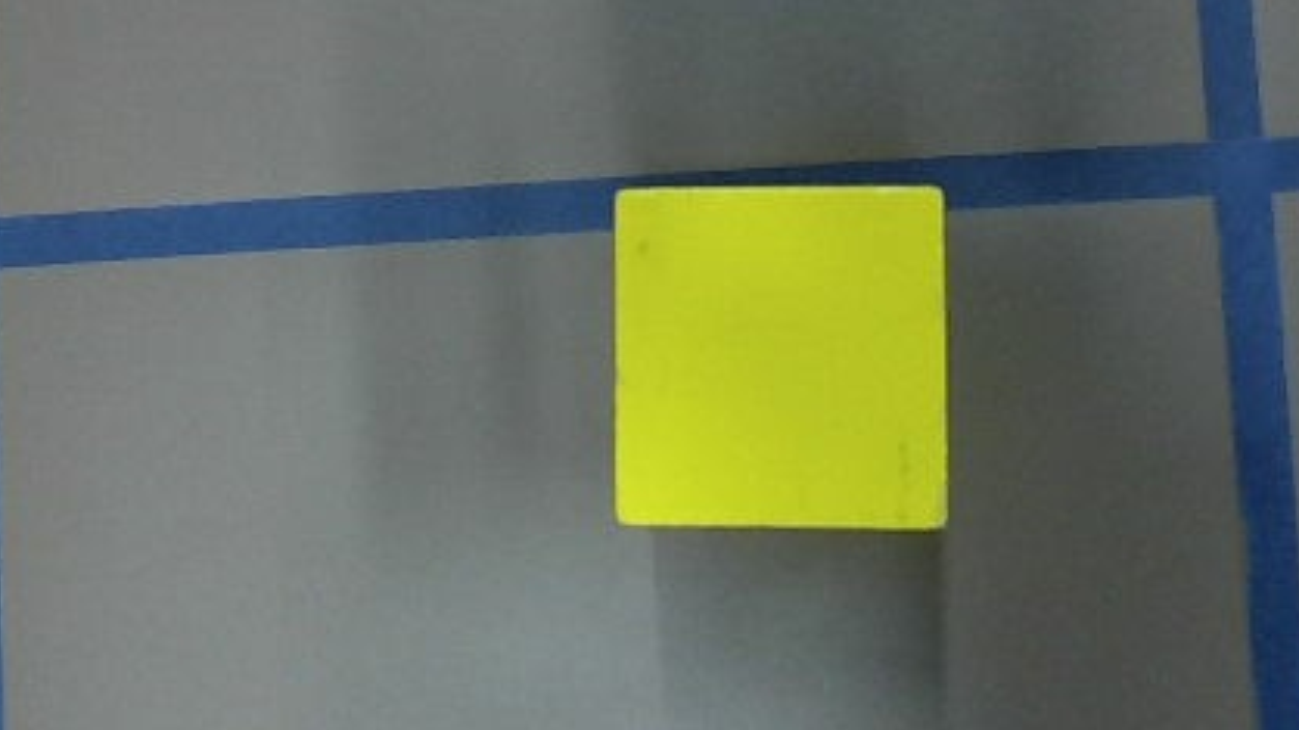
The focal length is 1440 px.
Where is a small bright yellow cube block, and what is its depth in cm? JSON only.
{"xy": [781, 309], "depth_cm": 21.7}
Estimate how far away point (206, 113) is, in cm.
27.8
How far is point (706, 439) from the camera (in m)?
0.22
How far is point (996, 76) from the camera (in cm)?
26.6
